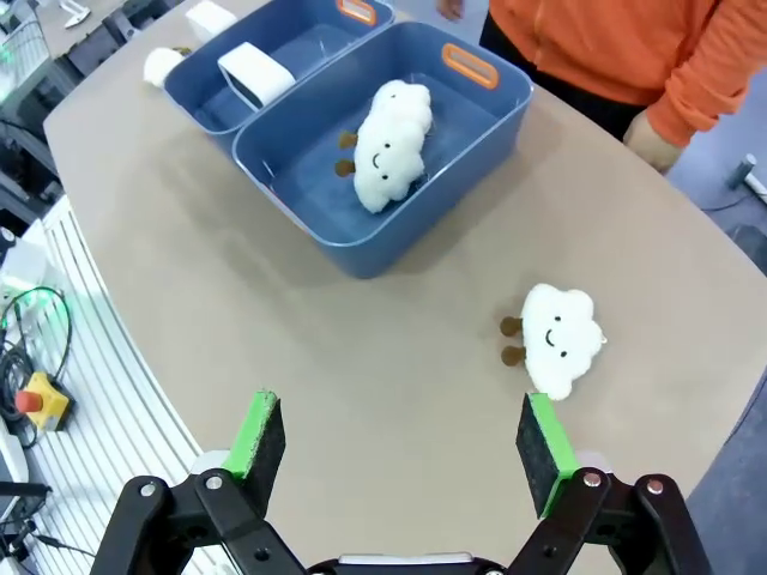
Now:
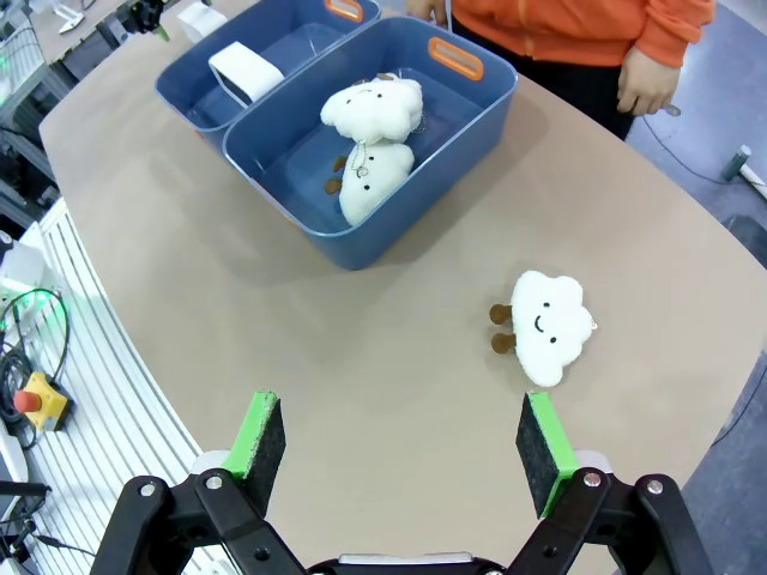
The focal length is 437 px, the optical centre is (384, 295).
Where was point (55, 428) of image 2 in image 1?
[56, 428]
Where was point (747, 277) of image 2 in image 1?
[754, 292]
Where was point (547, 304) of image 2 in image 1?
[558, 318]
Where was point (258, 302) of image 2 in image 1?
[265, 309]
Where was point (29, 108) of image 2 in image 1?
[33, 102]
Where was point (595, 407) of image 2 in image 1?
[602, 421]
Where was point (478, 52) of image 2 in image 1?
[493, 60]
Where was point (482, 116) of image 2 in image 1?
[497, 127]
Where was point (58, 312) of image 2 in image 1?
[60, 310]
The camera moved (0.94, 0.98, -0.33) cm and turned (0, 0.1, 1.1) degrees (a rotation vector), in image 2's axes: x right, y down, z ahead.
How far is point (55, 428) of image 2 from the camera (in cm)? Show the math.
Match in image 1: (56, 428)
Lens distortion: too large to triangulate
Depth by eye ≈ 60.1 cm
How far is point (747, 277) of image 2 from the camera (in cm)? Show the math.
Match in image 1: (754, 292)
Lens distortion: too large to triangulate
Depth by eye ≈ 38.7 cm
